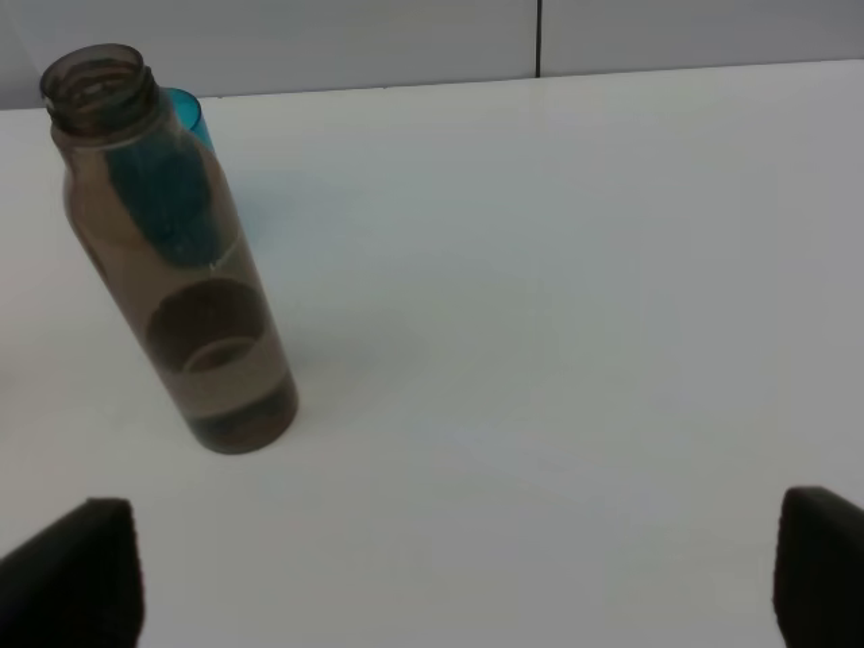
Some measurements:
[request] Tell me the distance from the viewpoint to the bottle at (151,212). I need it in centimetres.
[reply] 30.6 cm
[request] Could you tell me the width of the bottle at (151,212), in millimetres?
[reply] 59 mm
